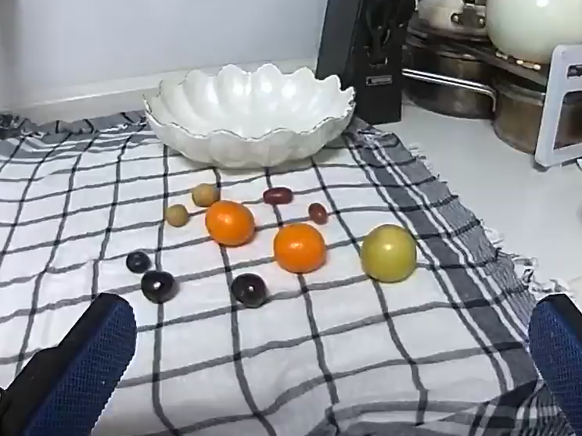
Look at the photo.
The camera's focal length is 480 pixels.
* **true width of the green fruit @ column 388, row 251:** 5 cm
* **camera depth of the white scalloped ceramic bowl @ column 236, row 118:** 72 cm
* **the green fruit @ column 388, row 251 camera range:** 39 cm
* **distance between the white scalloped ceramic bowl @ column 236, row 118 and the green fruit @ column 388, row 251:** 40 cm
